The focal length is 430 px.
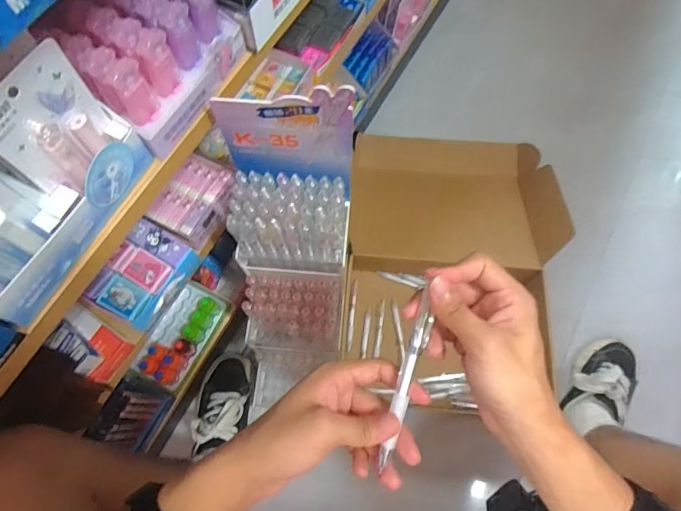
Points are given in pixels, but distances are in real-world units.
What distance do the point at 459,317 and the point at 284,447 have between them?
14.4 cm

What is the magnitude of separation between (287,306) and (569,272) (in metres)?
0.55

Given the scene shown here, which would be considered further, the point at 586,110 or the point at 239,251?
the point at 586,110

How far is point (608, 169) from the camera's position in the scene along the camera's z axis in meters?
0.98

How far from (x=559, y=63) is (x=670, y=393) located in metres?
0.78

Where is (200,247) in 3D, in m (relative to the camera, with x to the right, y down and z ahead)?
(-0.181, -0.010, 0.554)

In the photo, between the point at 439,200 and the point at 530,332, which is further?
the point at 439,200

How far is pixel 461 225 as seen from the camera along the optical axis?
0.87 metres

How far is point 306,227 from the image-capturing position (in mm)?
472

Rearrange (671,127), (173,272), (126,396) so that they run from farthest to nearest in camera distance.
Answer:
(671,127), (126,396), (173,272)

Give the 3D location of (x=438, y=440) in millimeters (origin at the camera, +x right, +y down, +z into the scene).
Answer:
(168, 317, 761)

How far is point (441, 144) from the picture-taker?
98.7 centimetres

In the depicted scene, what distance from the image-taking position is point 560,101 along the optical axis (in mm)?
1084

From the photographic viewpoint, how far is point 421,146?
982mm

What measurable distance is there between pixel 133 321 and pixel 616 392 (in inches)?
27.74

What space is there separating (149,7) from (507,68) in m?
1.00

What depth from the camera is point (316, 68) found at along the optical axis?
63.8 cm

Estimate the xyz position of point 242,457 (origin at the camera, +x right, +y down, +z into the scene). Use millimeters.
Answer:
(-65, 133, 289)

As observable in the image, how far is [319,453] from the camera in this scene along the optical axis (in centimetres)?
29.0

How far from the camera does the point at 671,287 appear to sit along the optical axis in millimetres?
877

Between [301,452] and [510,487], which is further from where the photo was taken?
[510,487]

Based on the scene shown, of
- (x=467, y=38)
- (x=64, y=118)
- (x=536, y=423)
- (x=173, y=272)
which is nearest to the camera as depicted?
(x=536, y=423)

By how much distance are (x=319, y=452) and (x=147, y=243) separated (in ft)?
1.14
